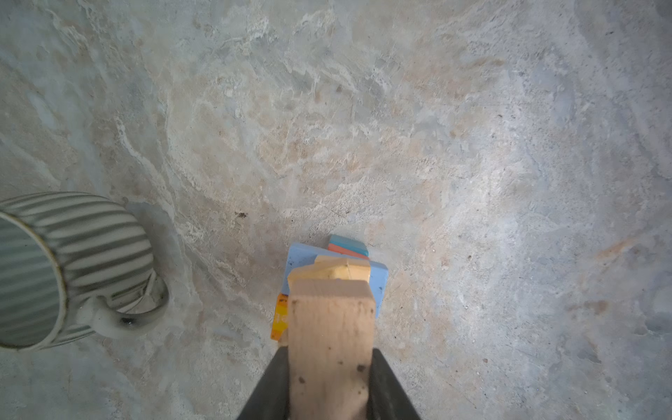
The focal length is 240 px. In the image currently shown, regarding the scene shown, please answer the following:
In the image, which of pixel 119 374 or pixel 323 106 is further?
pixel 119 374

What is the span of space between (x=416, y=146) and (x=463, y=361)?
0.568 ft

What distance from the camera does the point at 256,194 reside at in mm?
200

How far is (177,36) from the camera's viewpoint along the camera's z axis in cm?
19.1

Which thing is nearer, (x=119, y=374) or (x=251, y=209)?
(x=251, y=209)

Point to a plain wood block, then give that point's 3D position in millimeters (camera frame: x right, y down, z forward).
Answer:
[331,345], at (2, 38, 80)

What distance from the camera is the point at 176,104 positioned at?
0.649 ft

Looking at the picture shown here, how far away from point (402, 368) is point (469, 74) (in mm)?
228

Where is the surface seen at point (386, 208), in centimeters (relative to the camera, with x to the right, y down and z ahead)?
(5.1, -1.2, 19.2)

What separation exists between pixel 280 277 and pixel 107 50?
231mm

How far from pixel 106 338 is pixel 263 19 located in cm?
30.7

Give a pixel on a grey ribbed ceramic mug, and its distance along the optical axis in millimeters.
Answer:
[55,268], 136 millimeters

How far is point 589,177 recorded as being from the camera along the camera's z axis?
0.176m

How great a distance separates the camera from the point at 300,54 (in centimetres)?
18.5

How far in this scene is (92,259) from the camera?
0.151 metres

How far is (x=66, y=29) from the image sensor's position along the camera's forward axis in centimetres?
19.9

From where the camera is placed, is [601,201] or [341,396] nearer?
[341,396]

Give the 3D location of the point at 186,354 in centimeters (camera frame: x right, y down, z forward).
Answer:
(-13.1, 11.6, 22.4)

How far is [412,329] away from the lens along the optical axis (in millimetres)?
201
